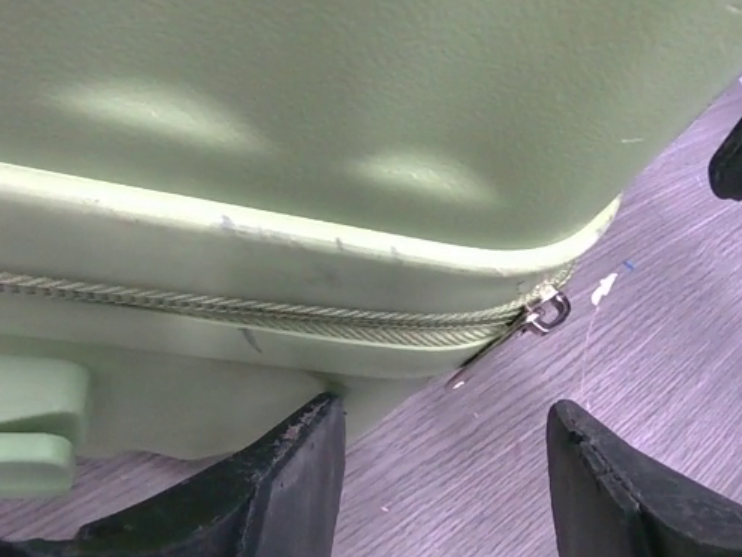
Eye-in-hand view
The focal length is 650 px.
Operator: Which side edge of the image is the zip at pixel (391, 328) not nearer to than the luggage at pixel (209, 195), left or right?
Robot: left
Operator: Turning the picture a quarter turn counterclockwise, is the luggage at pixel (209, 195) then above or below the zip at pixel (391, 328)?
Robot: below
